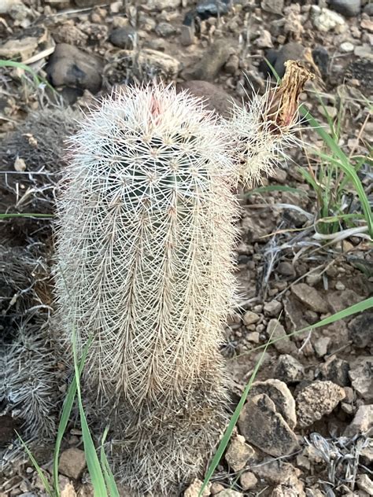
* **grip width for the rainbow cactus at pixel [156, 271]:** 6.3 centimeters
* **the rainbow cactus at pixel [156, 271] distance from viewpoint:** 34.0 centimeters
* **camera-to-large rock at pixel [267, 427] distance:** 41.0 centimeters
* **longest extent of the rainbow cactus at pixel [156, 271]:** 14.6 centimeters
